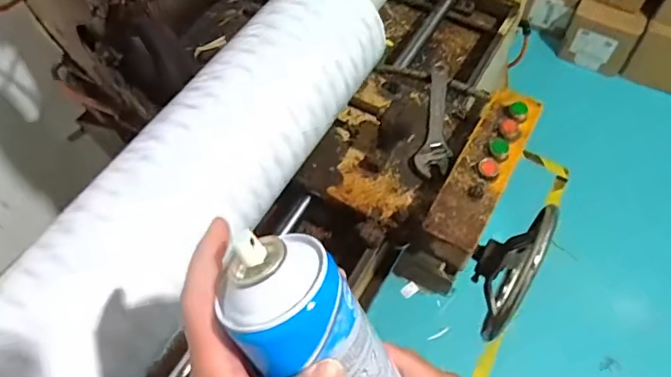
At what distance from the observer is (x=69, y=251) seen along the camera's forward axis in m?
0.451

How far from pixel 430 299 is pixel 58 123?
1137mm

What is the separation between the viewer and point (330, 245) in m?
0.850

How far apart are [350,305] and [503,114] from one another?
1.822ft

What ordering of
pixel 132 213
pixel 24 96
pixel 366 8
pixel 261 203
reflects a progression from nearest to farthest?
pixel 132 213 < pixel 261 203 < pixel 366 8 < pixel 24 96

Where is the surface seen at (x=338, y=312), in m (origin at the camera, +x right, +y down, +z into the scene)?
(0.001, 0.061, 0.256)

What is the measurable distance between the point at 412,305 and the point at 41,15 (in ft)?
3.909

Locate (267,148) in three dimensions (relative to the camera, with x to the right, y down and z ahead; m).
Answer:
(-0.071, -0.042, 0.546)

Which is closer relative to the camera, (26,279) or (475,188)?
(26,279)

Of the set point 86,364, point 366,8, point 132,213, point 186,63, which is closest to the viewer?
point 86,364

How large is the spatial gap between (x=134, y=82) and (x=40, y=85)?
730mm

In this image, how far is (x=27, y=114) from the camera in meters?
1.300

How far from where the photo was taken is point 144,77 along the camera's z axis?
2.266 feet

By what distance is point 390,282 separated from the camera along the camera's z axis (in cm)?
153.8

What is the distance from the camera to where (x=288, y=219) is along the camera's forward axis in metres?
0.781

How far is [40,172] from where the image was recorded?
1.386 meters

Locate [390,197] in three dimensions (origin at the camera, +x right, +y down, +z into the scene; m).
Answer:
(0.081, 0.013, 0.754)

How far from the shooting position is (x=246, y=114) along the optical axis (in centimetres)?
54.4

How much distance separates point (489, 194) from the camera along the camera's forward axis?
2.241 feet

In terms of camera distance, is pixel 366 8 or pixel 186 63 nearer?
pixel 366 8

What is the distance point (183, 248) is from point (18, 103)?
1.039 m

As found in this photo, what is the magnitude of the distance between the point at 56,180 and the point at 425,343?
1.143 metres

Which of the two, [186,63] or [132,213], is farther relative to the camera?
[186,63]
